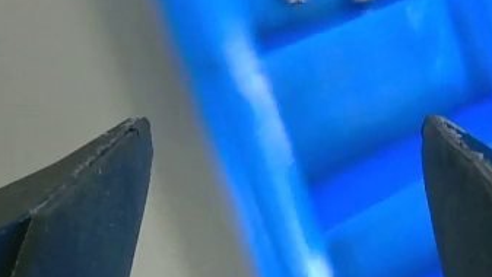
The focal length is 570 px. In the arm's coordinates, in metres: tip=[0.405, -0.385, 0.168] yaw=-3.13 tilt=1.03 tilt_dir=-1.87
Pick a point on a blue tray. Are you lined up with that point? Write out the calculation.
Blue tray: pixel (482, 34)
Going straight down, the gripper lands at: (157, 120)
Error right in the image ≈ 0.201 m
Error up in the image ≈ 0.052 m
Image right, in the arm's axes = (cos(yaw), sin(yaw)) = (cos(-3.13), sin(-3.13)) = (-1.000, -0.012)
Image up, in the arm's axes = (-sin(yaw), cos(yaw)) = (0.012, -1.000)
Move = error right · image right + error up · image up = 0.201 · (-1.000, -0.012) + 0.052 · (0.012, -1.000) = (-0.200, -0.054) m
New position = tip + move = (0.405, -0.385) + (-0.200, -0.054) = (0.205, -0.439) m
Length of the move = √((-0.200)² + (-0.054)²) = 0.207 m
Lined up (within 0.02 m)? 0.207 ≥ 0.02, so no
